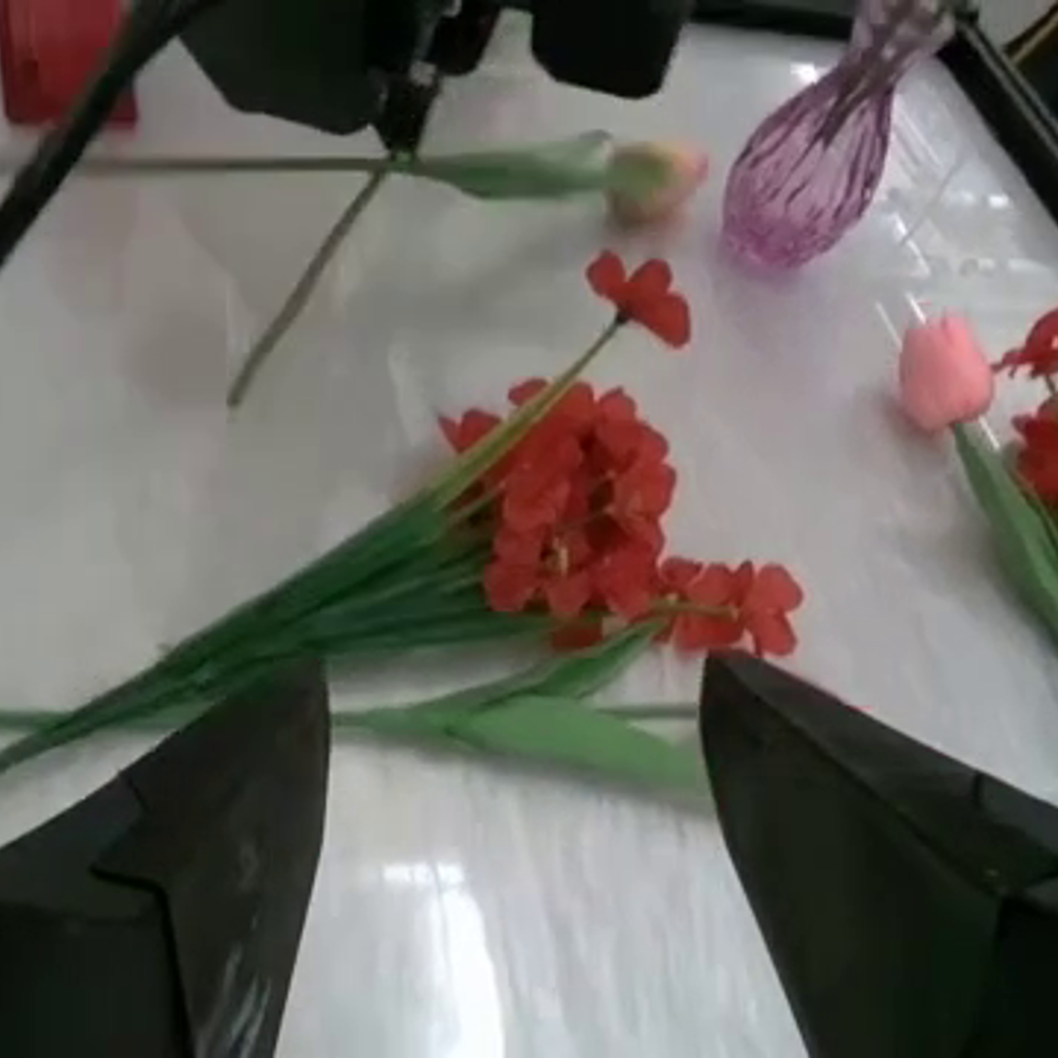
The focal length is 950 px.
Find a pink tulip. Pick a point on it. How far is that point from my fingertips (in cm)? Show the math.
Where the fingertips would meet: at (520, 695), depth ≈ 10.9 cm
Pink tulip: at (947, 383), depth ≈ 38.1 cm
Forward = object depth - fingertip depth = 38.1 - 10.9 = 27.2 cm
Right of the fingertips ≈ 19.9 cm
Down from the fingertips ≈ -7.9 cm
Straight-line distance = √(forward² + right² + down²) = √(27.2² + 19.9² + (-7.9)²) = 34.6 cm
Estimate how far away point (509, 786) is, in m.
0.283
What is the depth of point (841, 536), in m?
0.363
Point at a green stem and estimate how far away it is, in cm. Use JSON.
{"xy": [377, 174], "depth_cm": 40.1}
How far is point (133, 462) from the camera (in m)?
0.316
